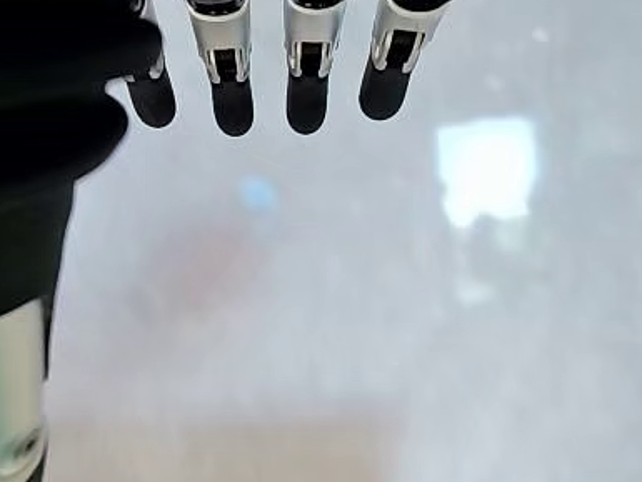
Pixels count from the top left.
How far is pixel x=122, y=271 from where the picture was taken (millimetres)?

The depth is 442 millimetres.

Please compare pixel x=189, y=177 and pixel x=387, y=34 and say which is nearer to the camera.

Pixel x=387, y=34 is in front.

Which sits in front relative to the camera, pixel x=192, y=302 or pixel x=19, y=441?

The closer one is pixel x=19, y=441.

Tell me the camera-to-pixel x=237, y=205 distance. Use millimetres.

Roughly 449 millimetres from the viewpoint.

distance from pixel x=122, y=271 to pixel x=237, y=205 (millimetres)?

About 115 millimetres, straight-line.

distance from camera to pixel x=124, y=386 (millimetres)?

Estimated at 430 millimetres.

